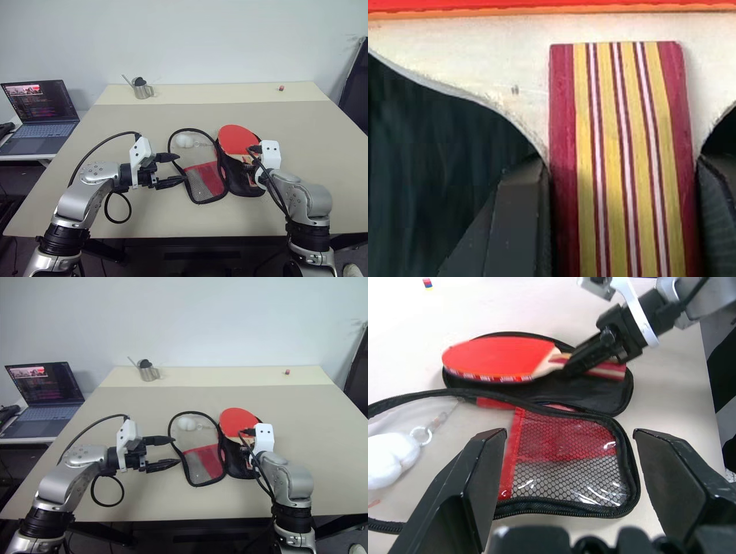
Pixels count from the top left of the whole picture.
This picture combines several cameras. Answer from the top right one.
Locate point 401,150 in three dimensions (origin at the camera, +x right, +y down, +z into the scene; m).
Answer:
(-0.039, 0.003, 0.136)

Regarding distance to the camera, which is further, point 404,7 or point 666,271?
point 404,7

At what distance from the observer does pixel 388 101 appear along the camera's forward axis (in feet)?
0.460

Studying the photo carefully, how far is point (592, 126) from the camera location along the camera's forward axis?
93mm

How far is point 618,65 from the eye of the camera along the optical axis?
0.329ft

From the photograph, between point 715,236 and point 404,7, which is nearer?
point 715,236

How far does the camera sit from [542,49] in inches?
4.17

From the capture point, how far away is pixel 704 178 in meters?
0.084

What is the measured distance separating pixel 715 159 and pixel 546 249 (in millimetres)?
34

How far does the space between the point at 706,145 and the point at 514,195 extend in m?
0.053

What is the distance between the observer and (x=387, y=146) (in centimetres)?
13.7

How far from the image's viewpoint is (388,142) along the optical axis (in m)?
0.137

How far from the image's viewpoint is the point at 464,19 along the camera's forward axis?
0.108 meters

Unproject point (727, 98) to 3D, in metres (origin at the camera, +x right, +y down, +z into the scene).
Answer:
(0.034, -0.008, 0.101)

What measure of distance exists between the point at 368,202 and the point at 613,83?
73 millimetres

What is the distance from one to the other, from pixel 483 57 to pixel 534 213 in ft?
0.149

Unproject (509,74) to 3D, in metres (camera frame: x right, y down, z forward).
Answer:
(-0.009, -0.013, 0.105)

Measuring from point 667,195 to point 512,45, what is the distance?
4.5 centimetres

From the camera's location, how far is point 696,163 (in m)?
0.089
